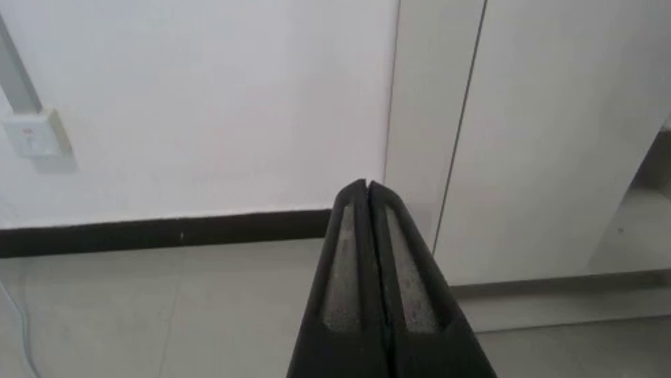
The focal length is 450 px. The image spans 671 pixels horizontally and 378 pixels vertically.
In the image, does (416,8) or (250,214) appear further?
(250,214)

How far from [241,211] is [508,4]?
2.071 ft

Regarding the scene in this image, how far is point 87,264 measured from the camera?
891 mm

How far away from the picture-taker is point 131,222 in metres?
0.876

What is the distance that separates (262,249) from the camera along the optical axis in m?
0.933

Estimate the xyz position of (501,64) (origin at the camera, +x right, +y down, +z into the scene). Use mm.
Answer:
(181, -135, 491)

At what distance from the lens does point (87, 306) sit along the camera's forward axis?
0.822 metres

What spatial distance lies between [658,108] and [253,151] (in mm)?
629

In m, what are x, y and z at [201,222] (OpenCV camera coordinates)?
(-0.274, 0.069, 0.898)

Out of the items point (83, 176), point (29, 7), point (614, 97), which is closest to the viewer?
point (614, 97)

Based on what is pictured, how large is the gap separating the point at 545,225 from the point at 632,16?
0.296 m

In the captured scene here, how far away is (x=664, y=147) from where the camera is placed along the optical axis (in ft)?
2.880

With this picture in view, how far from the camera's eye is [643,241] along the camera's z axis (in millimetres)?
811

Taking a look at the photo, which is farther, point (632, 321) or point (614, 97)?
point (632, 321)

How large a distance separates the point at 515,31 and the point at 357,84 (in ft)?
1.177

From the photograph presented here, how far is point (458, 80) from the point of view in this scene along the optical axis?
517 mm

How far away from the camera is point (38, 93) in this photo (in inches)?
28.61

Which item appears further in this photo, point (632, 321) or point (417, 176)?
point (632, 321)

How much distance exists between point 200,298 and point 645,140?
773 mm

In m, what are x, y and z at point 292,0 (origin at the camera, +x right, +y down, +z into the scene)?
(-0.068, -0.295, 0.711)

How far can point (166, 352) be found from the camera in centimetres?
76.2

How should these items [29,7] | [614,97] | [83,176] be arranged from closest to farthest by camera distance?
[614,97]
[29,7]
[83,176]

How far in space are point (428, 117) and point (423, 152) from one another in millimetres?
59
